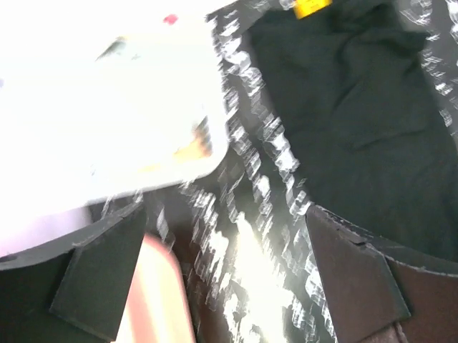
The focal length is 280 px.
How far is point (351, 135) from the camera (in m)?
0.446
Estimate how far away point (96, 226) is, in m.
0.105
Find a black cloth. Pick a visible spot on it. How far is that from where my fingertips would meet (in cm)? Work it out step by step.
Where the fingertips would meet: at (226, 210), depth ≈ 14.9 cm
Black cloth: at (373, 144), depth ≈ 44.0 cm
Forward = object depth − fingertip depth = 44.0 − 14.9 = 29.1 cm
Right of the fingertips ≈ 22.9 cm
Down from the fingertips ≈ -6.6 cm
Straight-line distance = √(forward² + right² + down²) = √(29.1² + 22.9² + (-6.6)²) = 37.6 cm
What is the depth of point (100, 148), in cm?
48.7
